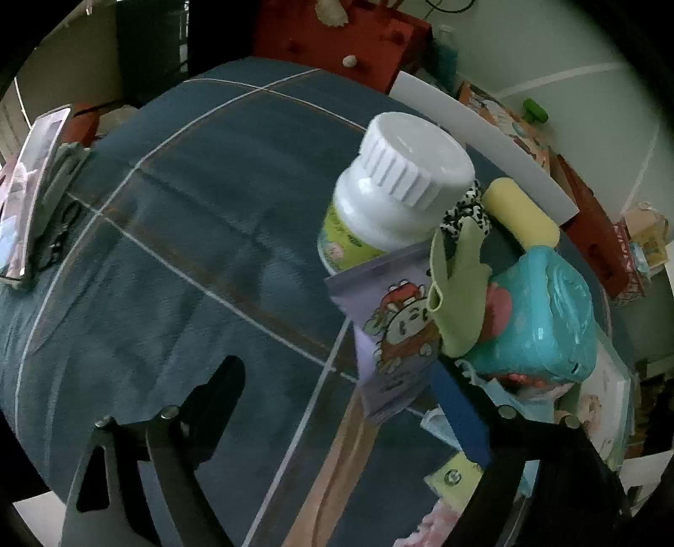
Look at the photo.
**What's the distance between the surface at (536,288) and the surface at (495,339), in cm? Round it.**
Approximately 4 cm.

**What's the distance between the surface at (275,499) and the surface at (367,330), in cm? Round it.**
Approximately 11 cm.

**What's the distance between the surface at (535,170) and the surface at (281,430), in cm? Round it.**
Approximately 49 cm.

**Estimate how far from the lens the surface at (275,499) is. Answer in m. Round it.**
Approximately 0.11 m.

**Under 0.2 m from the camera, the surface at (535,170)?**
No.

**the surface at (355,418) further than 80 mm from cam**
Yes.

